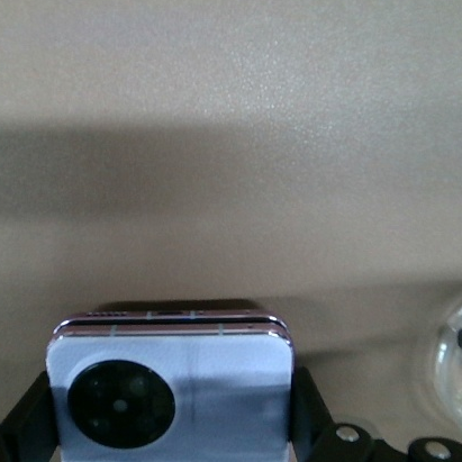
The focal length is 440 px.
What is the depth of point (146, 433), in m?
0.129
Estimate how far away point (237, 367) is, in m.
0.126
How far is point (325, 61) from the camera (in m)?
0.130
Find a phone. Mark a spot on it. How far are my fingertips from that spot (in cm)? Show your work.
Where the fingertips would meet: at (175, 381), depth: about 16.4 cm
Phone: at (170, 396), depth: about 12.7 cm
Forward = object depth - fingertip depth = 12.7 - 16.4 = -3.7 cm
Right of the fingertips: about 0.1 cm
Down from the fingertips: about -0.9 cm
Straight-line distance = sqrt(forward^2 + right^2 + down^2) = sqrt((-3.7)^2 + 0.1^2 + (-0.9)^2) = 3.8 cm
